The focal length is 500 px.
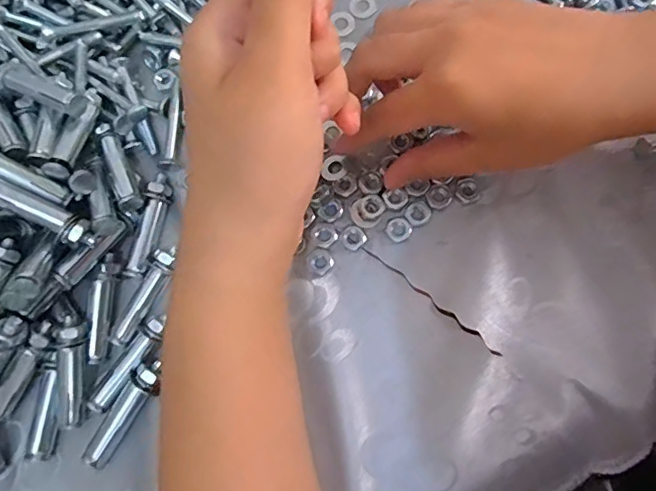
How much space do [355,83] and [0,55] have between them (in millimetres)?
195

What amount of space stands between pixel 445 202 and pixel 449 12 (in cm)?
9.7

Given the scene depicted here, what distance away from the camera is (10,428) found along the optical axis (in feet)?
0.86

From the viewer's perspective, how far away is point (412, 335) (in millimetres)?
256

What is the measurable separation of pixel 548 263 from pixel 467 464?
10.7cm

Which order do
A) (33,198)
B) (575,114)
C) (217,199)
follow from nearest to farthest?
(217,199) → (575,114) → (33,198)

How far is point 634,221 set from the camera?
25.4cm

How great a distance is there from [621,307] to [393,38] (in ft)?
0.58

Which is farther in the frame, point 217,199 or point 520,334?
point 520,334

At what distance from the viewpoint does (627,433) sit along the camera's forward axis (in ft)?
0.80

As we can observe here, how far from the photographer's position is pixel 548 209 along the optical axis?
0.845ft

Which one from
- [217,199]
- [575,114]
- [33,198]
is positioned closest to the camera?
[217,199]

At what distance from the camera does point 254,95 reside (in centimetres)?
15.4

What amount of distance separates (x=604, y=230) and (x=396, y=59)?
0.14 meters

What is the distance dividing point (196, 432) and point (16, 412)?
138mm

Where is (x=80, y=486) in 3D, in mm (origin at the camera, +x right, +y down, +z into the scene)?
(-117, 114, 255)

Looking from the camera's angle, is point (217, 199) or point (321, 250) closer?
point (217, 199)

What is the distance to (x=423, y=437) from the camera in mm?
245

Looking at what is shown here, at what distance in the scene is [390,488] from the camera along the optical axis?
0.24m

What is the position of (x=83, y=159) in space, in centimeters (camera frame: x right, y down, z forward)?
(-13.0, -4.7, 27.2)

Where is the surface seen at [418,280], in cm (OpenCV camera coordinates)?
(4.8, 1.7, 26.0)

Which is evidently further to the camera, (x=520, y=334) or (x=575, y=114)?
(x=520, y=334)

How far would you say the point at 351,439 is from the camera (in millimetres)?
249
